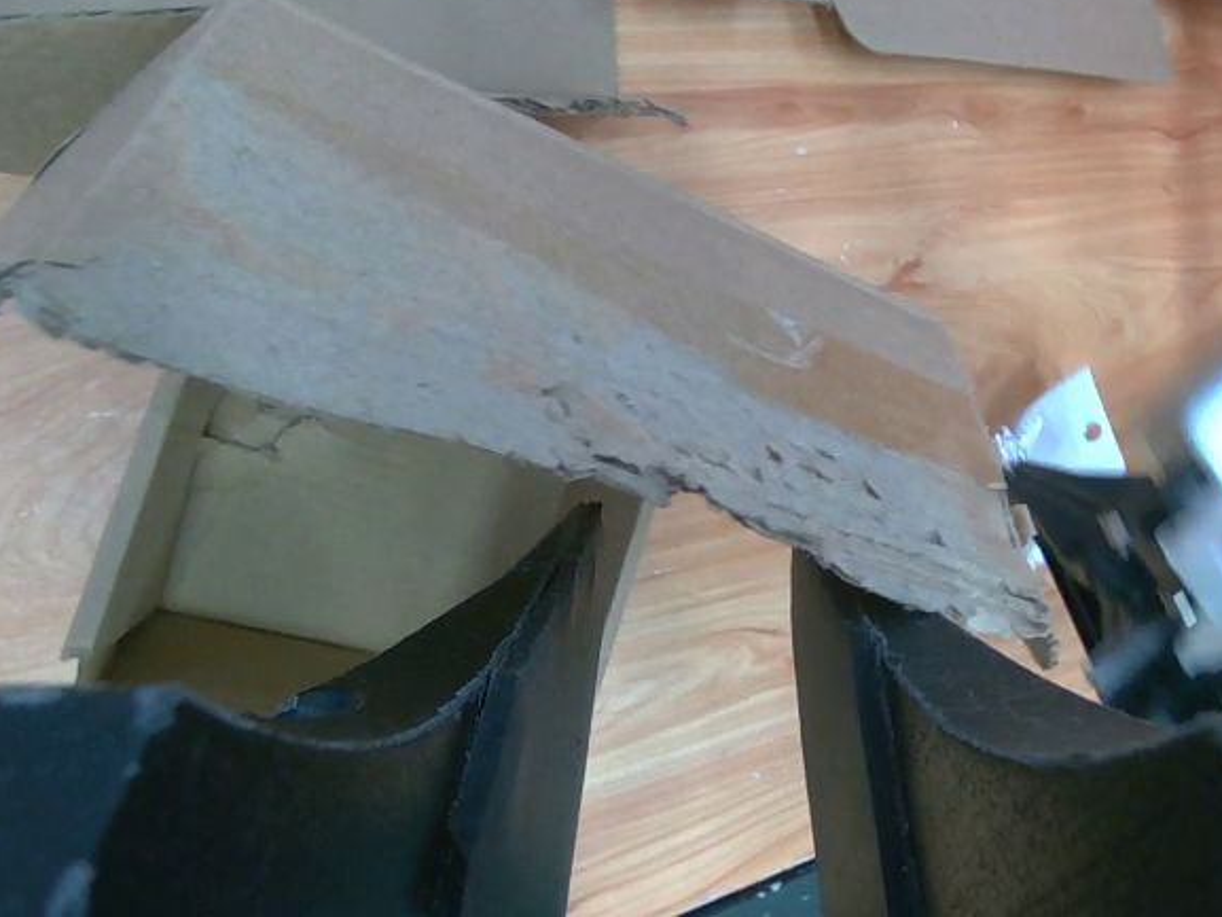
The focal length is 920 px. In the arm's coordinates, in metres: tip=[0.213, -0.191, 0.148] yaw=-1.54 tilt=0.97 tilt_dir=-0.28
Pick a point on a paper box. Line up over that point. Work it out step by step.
Paper box: pixel (466, 322)
Where the gripper would land: (508, 478)
Offset right in the picture ≈ -0.045 m
Offset up in the picture ≈ 0.025 m
Picture right, in the arm's axes = (cos(yaw), sin(yaw)) = (cos(-1.54), sin(-1.54)) = (0.031, -1.000)
Picture up, in the arm's axes = (-sin(yaw), cos(yaw)) = (1.000, 0.031)
Move = offset right · picture right + offset up · picture up = -0.045 · (0.031, -1.000) + 0.025 · (1.000, 0.031) = (0.024, 0.046) m
Goal = tip + move = (0.213, -0.191) + (0.024, 0.046) = (0.237, -0.145) m
Distance to move = √(0.024² + 0.046²) = 0.052 m
Lined up before the move (within 0.02 m)? 0.052 ≥ 0.02, so no
